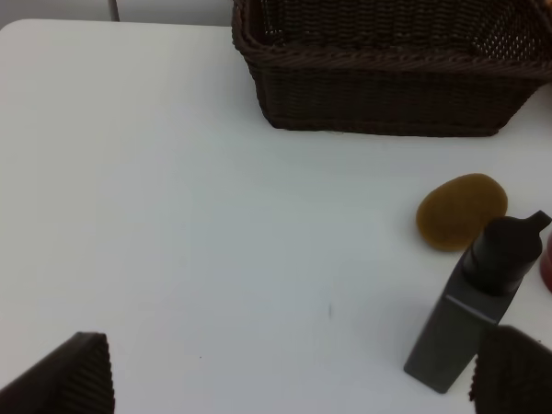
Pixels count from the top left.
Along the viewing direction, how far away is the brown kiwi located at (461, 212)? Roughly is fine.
48cm
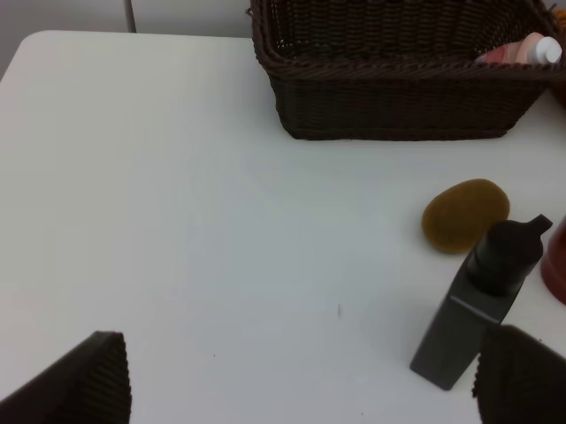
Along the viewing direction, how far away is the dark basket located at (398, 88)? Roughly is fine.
54cm
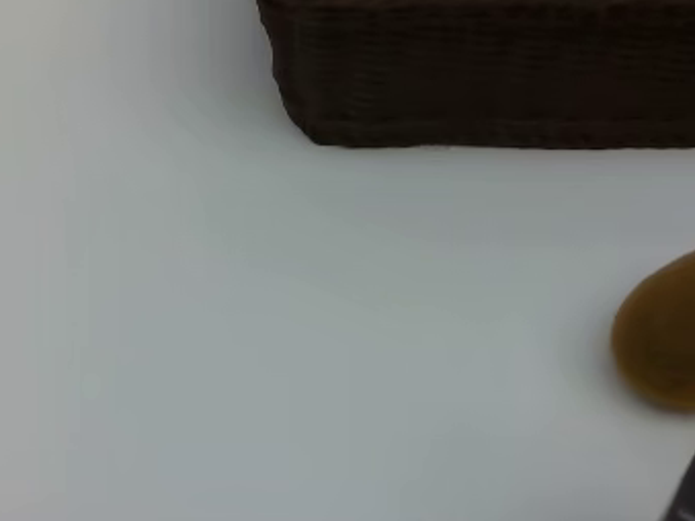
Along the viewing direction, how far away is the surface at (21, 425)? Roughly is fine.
49cm
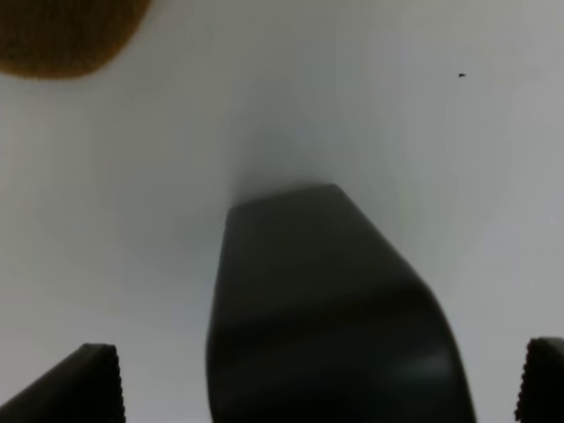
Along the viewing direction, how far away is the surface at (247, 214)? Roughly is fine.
16cm
